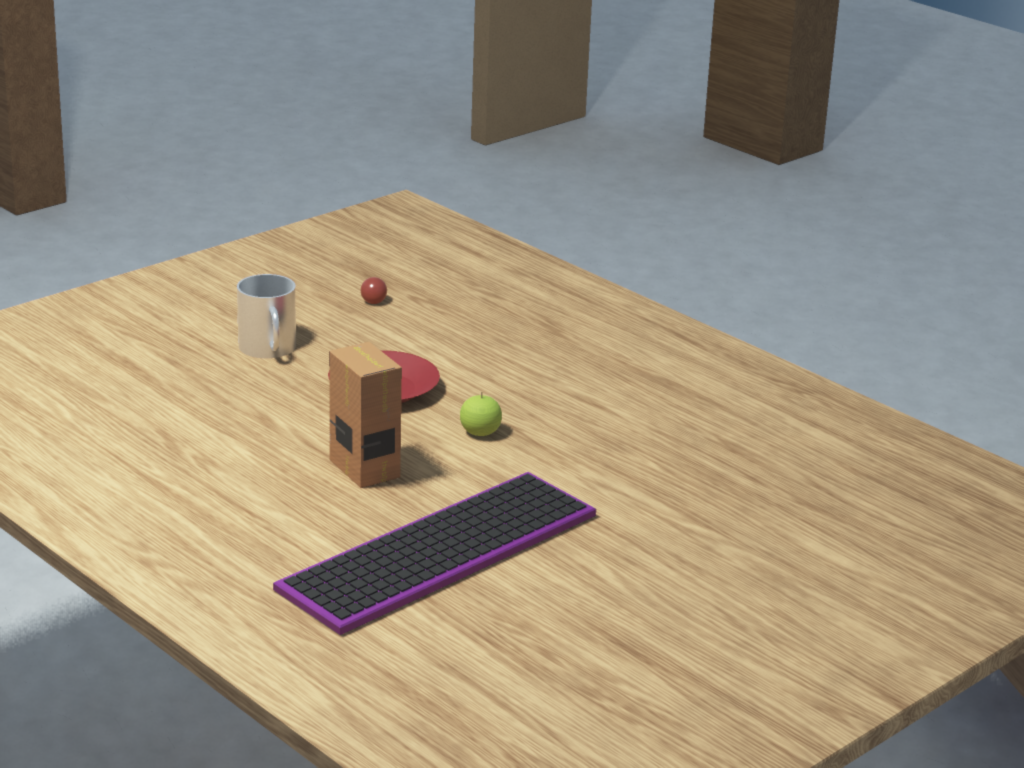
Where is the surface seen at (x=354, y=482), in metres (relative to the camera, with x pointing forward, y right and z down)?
(2.790, -0.212, 0.133)

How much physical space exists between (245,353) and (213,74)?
372.4 cm

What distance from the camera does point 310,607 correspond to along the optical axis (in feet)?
8.181

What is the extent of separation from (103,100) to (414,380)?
365.2 cm

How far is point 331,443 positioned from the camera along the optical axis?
9.274 ft

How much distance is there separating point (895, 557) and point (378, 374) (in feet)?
2.331

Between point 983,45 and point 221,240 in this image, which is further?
point 983,45

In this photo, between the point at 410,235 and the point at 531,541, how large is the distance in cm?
103.3

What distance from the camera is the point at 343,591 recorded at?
2.519 m

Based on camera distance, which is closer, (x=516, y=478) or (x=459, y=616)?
(x=459, y=616)

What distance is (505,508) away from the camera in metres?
2.712

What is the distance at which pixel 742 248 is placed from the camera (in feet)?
18.235

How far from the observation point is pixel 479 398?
2.906 m

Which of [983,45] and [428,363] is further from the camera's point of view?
[983,45]

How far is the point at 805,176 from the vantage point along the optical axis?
6057 millimetres

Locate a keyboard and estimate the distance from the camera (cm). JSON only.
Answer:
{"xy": [432, 552], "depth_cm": 260.7}

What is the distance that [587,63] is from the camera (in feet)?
20.880

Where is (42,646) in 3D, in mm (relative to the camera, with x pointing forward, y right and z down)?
(3777, -855, 478)

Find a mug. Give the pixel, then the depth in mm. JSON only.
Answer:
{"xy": [266, 316], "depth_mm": 3086}
